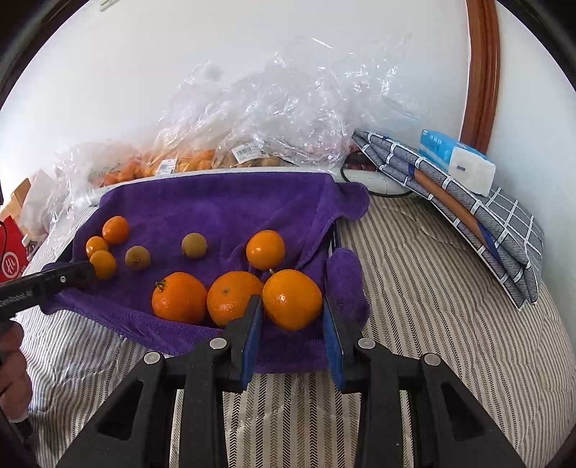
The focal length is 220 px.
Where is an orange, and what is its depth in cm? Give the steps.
Pixel: (292, 299)
Edge pixels: (272, 275), (310, 322)
Size in the image = √((310 - 272)² + (322 - 275)²) = 60 px
Real size ≈ 3.2 cm
Depth = focal length · real size / size in the image = 220 · 3.2 / 60 = 11.7 cm
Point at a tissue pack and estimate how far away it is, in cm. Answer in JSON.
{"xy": [457, 162], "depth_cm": 22.9}
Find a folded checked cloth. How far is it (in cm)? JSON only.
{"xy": [468, 208], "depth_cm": 17.5}
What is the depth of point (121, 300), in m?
0.16
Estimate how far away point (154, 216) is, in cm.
25.8
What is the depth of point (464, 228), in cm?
18.7
